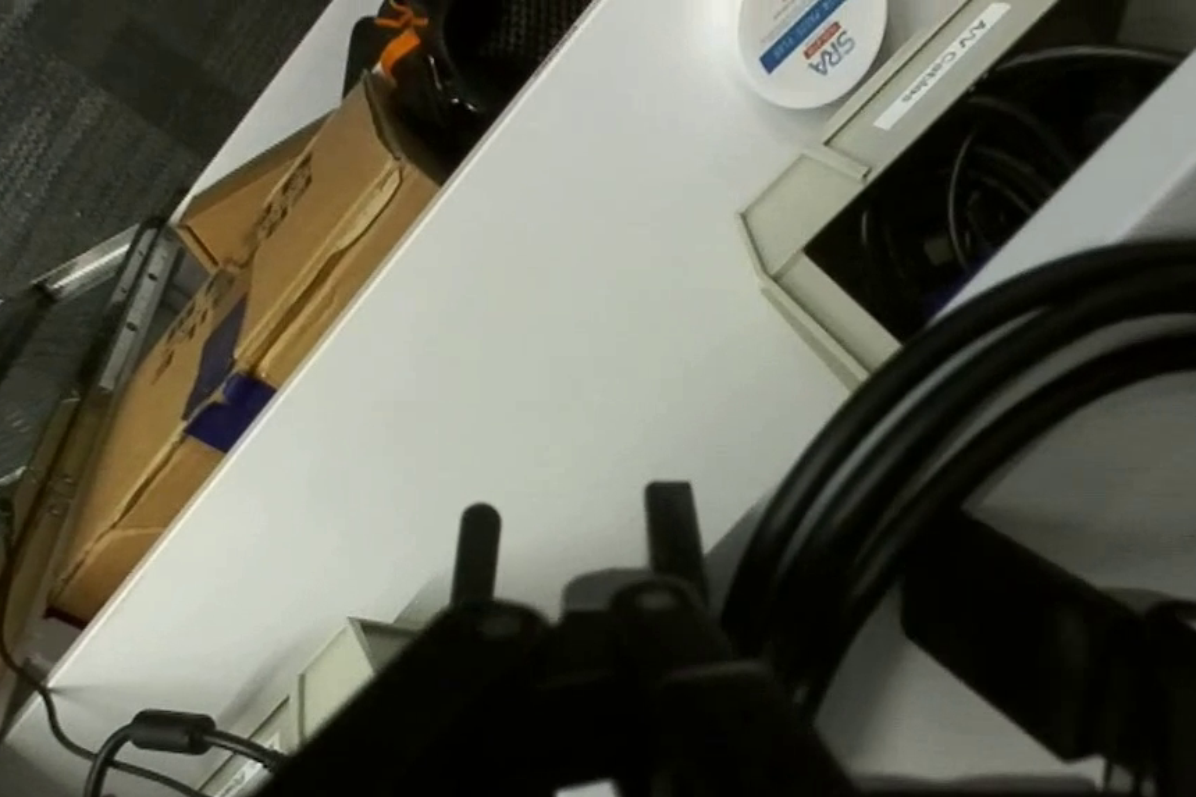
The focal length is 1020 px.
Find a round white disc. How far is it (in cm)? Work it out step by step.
Pixel: (818, 49)
Edge pixels: (743, 54), (878, 54)
Size in the image = 878 − 743 = 135 px
True size ≈ 5.5 cm
Depth = focal length × true size ÷ size in the image = 1020 × 5.5 ÷ 135 = 41.6 cm
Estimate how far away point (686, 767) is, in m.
0.092
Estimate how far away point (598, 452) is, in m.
0.495
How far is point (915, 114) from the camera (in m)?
0.372
